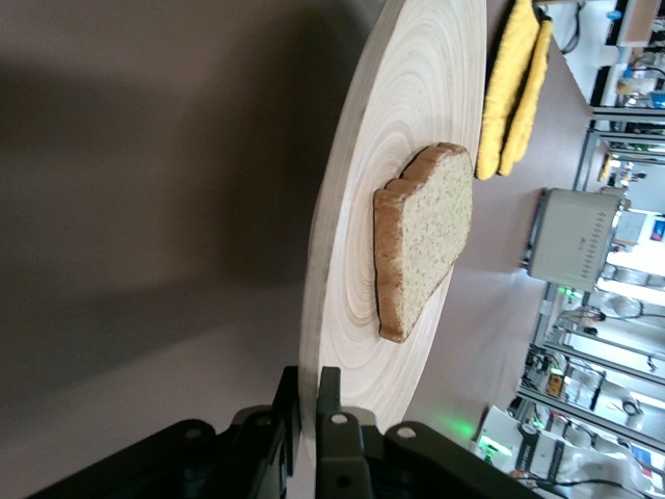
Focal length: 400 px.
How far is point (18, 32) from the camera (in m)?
0.134
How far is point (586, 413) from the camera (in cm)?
164.3
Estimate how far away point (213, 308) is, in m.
0.231
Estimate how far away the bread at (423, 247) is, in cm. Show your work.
Physical size ≈ 11.5 cm
Endpoints: (423, 149), (423, 308)
Size in pixels = 308 - 149 = 159 px
Distance from the camera = focal length × physical size / size in pixels = 400 × 11.5 / 159 = 28.9 cm
